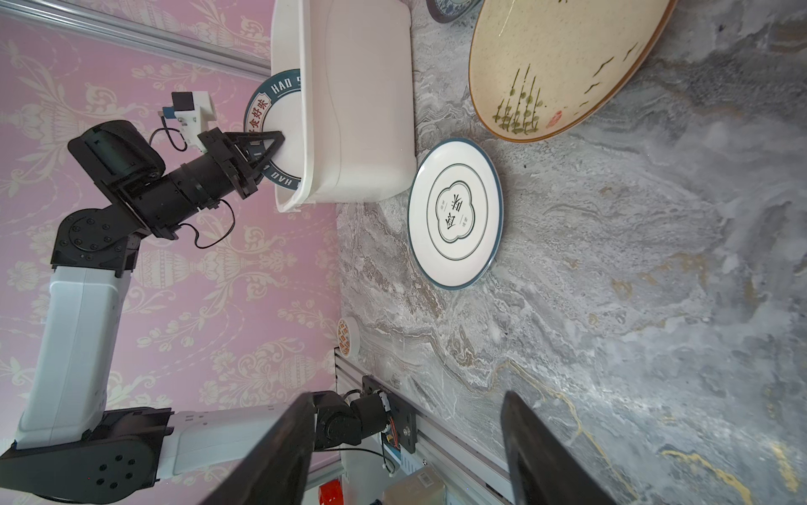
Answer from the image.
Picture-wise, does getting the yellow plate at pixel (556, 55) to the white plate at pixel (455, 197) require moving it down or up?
down

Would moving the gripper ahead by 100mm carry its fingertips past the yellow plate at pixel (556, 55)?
no

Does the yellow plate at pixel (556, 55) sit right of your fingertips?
yes

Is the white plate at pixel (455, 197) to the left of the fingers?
no

